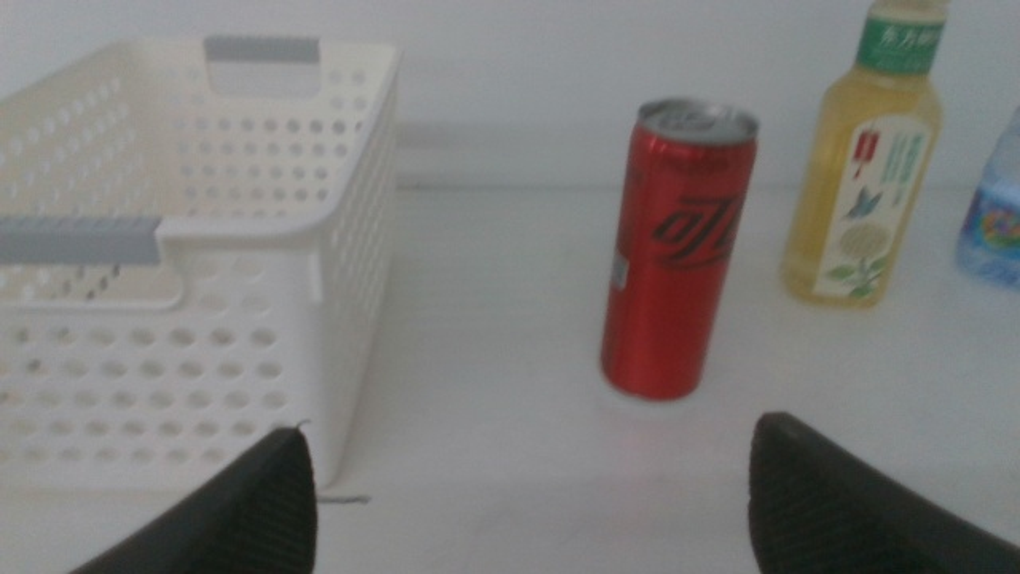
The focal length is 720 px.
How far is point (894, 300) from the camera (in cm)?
48.8
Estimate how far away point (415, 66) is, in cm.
58.2
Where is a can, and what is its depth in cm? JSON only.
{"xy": [674, 249], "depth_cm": 33.2}
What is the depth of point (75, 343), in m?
0.267
